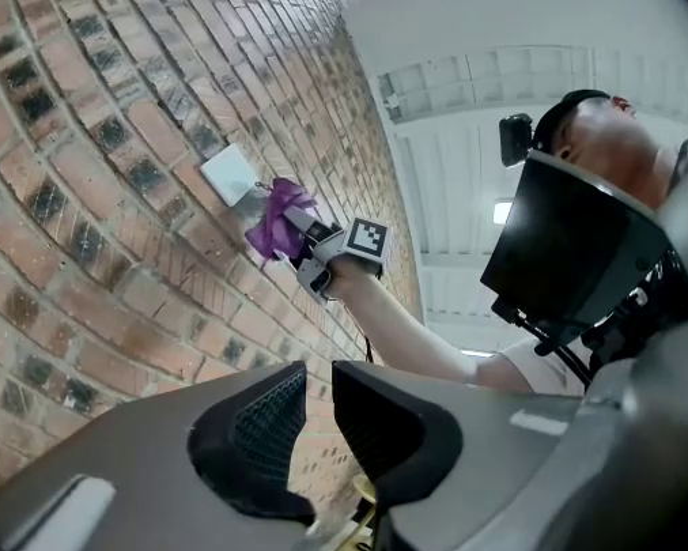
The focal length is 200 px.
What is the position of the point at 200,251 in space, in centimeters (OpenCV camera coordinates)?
(-23.2, -3.5, 28.2)

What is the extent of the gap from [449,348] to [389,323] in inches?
3.92

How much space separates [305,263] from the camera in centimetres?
31.8

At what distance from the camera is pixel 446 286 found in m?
2.566

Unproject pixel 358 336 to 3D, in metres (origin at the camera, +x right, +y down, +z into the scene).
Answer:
(0.062, 0.255, 0.854)

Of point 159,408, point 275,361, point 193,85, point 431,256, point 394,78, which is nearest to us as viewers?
point 159,408

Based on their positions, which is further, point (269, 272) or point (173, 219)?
point (269, 272)

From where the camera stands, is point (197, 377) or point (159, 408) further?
point (197, 377)

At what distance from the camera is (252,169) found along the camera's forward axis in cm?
34.8

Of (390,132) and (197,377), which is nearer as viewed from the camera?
(197,377)

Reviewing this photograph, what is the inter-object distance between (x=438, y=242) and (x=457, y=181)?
0.732m

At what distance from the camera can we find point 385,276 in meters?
1.114

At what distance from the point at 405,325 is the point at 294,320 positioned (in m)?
0.299

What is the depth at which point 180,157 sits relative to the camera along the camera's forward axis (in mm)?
224

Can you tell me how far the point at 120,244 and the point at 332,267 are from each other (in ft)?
1.006

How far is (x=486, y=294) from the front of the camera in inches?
95.52

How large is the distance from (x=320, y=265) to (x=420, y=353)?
0.191 metres

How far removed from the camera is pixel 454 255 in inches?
86.11

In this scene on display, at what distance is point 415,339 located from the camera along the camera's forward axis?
28.6 centimetres

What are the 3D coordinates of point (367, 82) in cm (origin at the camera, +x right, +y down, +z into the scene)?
(16.7, -102.2, 82.9)

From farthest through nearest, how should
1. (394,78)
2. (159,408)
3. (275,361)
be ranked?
(394,78) → (275,361) → (159,408)

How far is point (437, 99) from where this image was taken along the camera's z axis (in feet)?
3.562

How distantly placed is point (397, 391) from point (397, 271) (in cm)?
128.6
